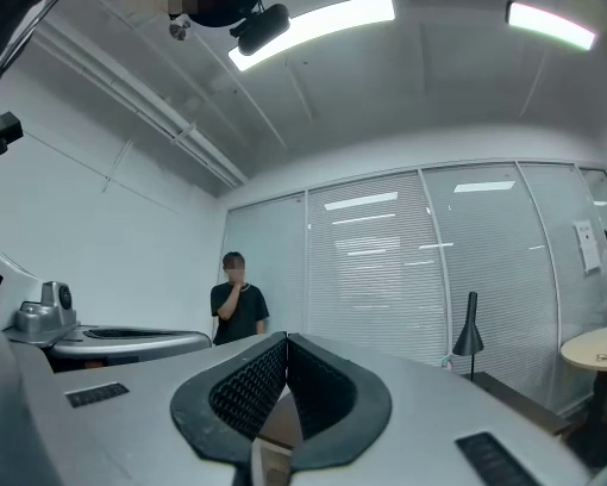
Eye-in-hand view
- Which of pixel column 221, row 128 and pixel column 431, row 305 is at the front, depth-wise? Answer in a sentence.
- Between pixel column 221, row 128 and pixel column 431, row 305, the one more in the foreground is pixel column 431, row 305.
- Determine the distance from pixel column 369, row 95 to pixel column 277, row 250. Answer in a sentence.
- Between pixel column 369, row 95 and pixel column 277, row 250, the distance is 2.15 m.
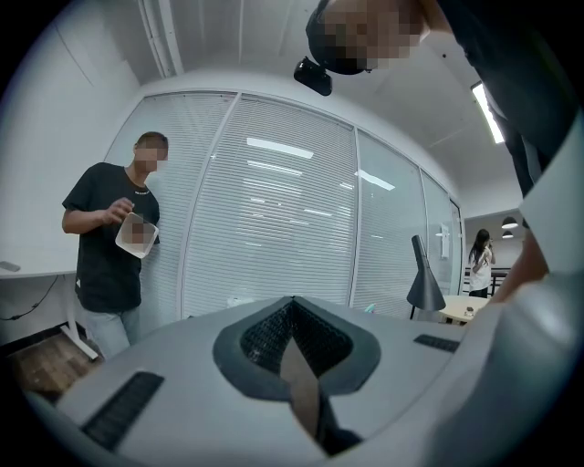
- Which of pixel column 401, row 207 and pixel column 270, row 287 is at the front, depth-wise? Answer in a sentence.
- Between pixel column 401, row 207 and pixel column 270, row 287, the one more in the foreground is pixel column 270, row 287.
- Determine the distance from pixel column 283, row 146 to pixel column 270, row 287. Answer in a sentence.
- Between pixel column 283, row 146 and pixel column 270, row 287, the distance is 0.91 m.
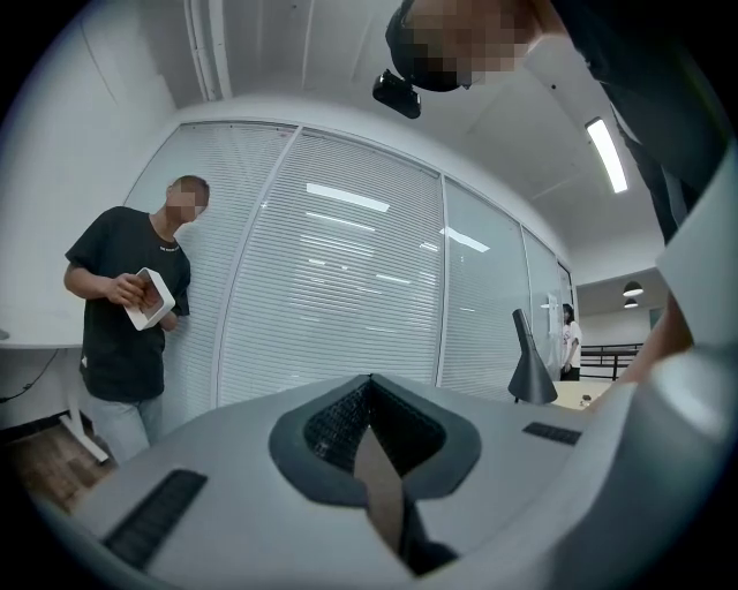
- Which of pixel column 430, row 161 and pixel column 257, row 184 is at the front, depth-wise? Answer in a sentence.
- Between pixel column 430, row 161 and pixel column 257, row 184, the one more in the foreground is pixel column 257, row 184.
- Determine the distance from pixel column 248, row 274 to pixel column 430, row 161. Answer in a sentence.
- Between pixel column 248, row 274 and pixel column 430, row 161, the distance is 1.44 m.
